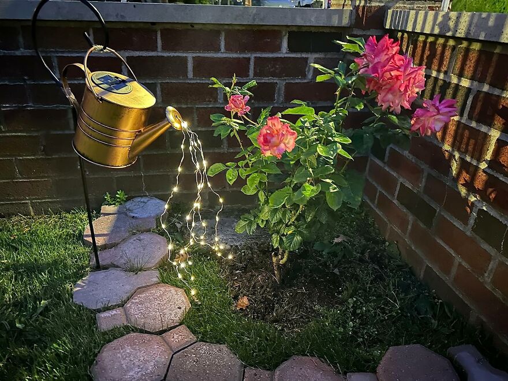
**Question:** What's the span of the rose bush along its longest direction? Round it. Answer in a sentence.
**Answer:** Physically, the rose bush is about 0.7 meters in length.

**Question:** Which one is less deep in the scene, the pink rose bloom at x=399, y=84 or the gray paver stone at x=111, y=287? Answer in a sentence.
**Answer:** Measured from the camera, the closer of the pink rose bloom at x=399, y=84 and the gray paver stone at x=111, y=287 is the pink rose bloom.

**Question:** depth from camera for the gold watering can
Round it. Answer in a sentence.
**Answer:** The gold watering can has a depth from the camera of 1.3 meters.

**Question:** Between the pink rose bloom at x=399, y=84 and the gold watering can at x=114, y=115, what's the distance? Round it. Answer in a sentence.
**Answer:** The distance from the pink rose bloom at x=399, y=84 to the gold watering can at x=114, y=115 is 0.7 meters.

